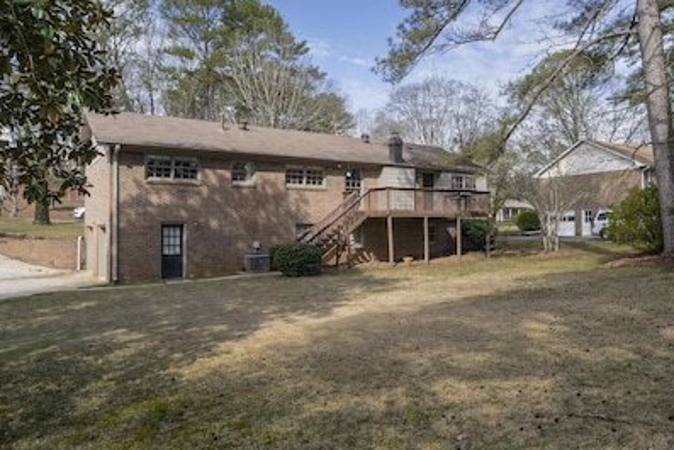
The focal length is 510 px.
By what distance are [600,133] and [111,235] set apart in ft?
83.8

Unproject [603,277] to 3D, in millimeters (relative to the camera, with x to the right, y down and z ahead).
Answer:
(6295, 1244, 11224)

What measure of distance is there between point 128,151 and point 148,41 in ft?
62.4

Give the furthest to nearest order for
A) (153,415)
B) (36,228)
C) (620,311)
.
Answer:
(36,228)
(620,311)
(153,415)

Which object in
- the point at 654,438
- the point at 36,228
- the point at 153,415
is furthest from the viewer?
the point at 36,228

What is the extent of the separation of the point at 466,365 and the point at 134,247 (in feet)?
49.8

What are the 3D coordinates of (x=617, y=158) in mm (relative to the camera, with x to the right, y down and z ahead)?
(17972, -4254, 30203)

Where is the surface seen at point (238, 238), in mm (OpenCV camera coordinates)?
(-3582, 488, 20064)

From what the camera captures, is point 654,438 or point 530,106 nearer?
point 654,438

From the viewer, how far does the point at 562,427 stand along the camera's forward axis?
141 inches

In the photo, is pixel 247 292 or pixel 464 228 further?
pixel 464 228

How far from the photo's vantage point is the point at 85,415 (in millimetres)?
4989

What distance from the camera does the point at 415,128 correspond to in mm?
42913

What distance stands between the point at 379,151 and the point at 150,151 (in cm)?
1027

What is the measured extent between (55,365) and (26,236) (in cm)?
1985

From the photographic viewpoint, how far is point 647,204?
48.3 feet

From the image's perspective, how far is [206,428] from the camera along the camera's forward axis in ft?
14.2

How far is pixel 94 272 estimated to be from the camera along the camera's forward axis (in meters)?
21.1

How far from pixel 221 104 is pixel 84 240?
15728 millimetres

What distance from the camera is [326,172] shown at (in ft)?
71.9

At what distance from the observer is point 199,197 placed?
764 inches

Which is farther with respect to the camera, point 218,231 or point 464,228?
point 464,228

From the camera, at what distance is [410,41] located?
44.5 ft
